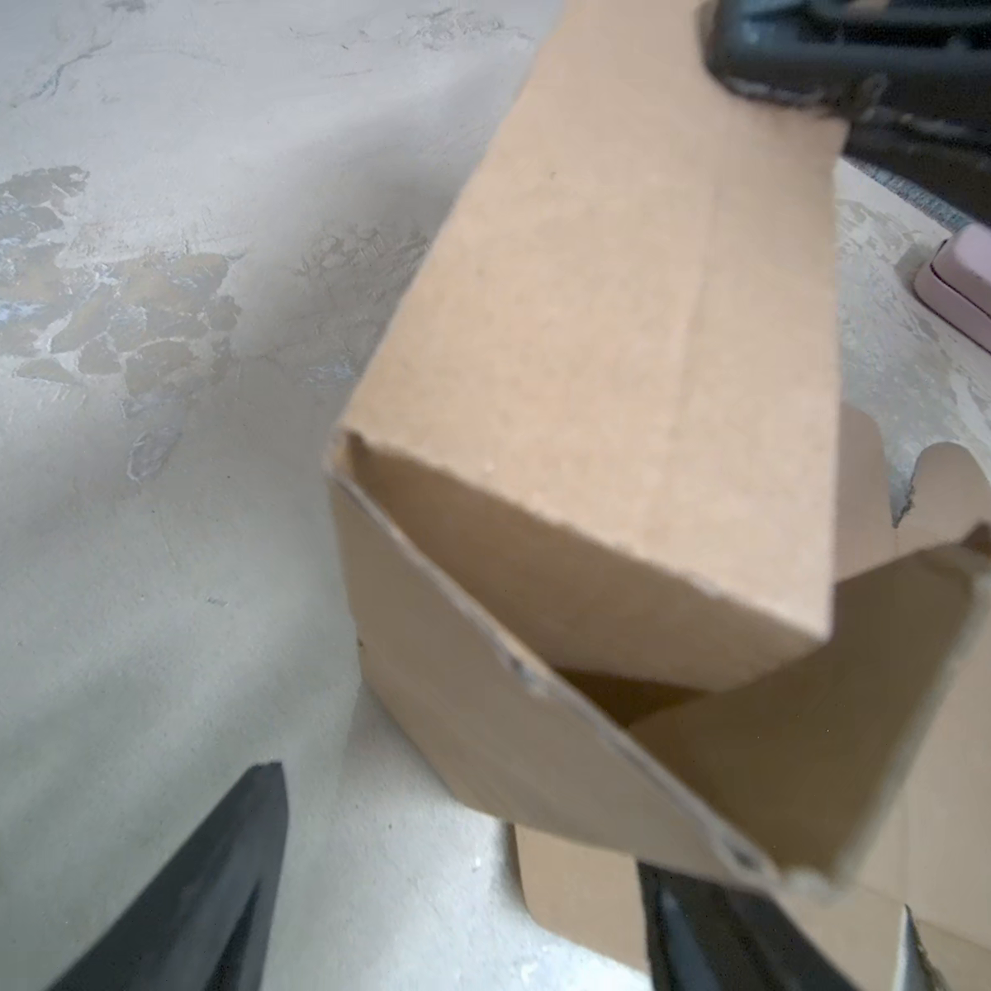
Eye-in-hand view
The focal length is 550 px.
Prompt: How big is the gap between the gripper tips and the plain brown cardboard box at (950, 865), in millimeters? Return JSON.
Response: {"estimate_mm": 218}

